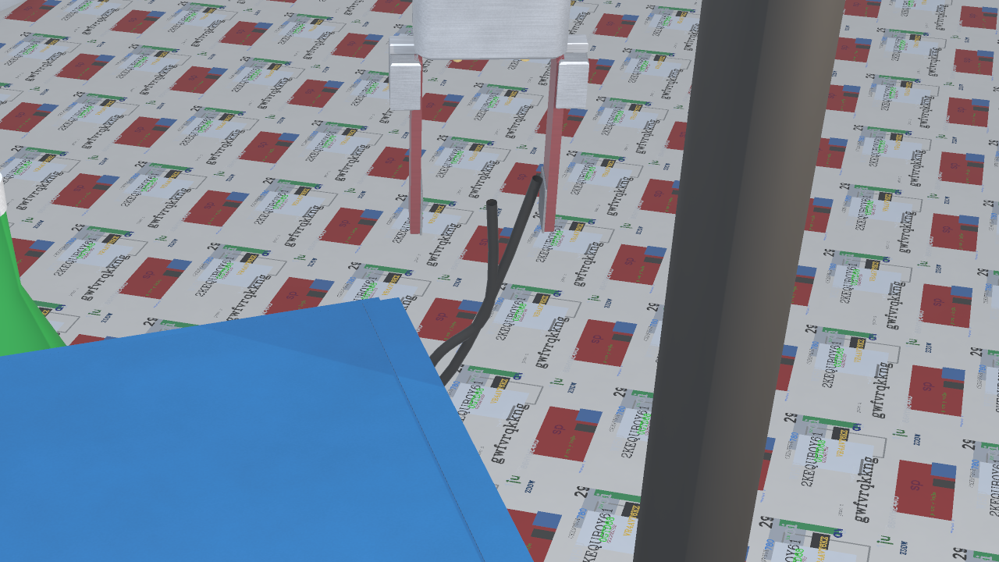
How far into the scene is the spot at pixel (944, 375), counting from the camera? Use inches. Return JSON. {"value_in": 117.6}
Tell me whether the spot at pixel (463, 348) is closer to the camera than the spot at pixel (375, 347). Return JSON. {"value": false}
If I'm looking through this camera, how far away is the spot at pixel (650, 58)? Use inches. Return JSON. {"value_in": 162.5}
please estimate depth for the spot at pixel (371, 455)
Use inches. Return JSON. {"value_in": 26.0}
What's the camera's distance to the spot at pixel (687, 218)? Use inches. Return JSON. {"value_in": 24.0}
